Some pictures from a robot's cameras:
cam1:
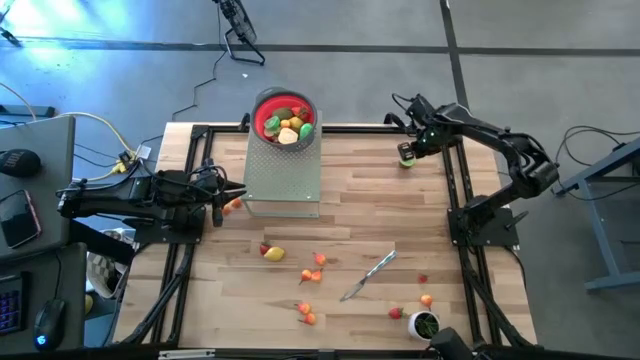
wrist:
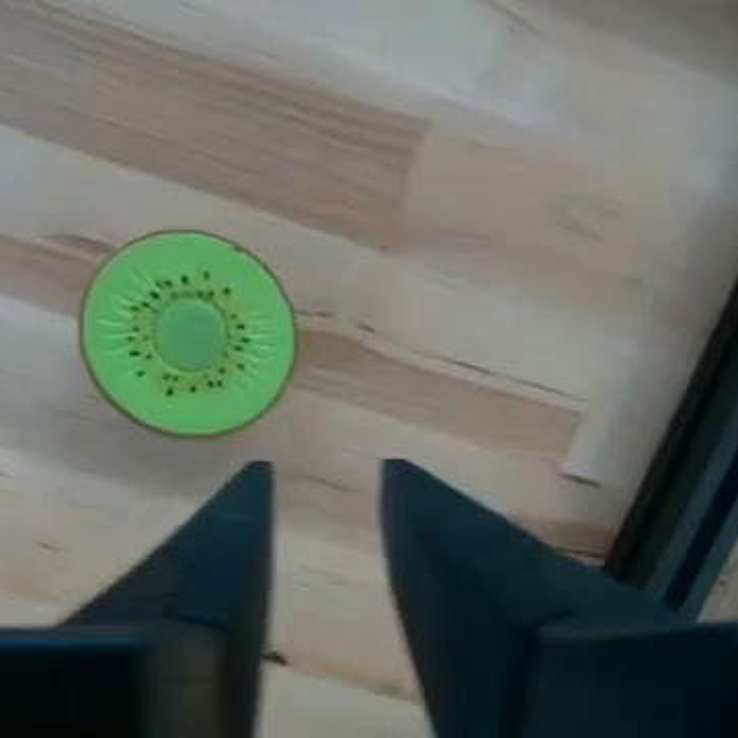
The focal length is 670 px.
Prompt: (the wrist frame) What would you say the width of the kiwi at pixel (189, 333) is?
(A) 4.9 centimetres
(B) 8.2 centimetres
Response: (A) 4.9 centimetres

